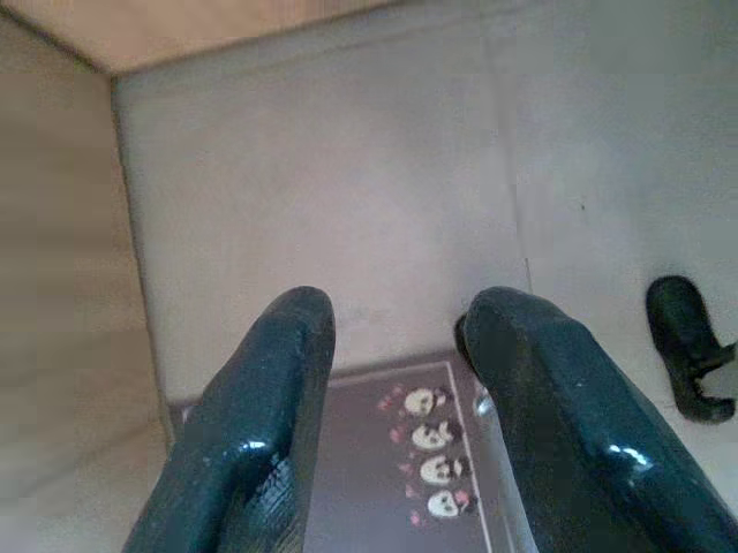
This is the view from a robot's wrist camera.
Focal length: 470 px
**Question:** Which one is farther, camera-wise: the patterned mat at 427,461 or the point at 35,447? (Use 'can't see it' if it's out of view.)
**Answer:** The patterned mat at 427,461

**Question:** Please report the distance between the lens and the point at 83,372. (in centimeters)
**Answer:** 52.1 cm

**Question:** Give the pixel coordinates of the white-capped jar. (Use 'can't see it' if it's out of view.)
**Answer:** can't see it

